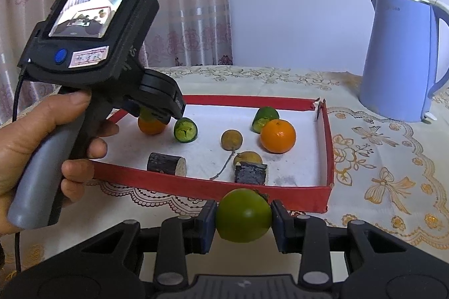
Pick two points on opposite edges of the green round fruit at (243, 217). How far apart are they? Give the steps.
Actual span ≈ 3.0 cm
Edge pixels: (243, 188), (243, 243)
Span in pixels = 243 − 188 = 55 px
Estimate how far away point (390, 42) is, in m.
0.348
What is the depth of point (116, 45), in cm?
12.6
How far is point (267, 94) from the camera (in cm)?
47.2
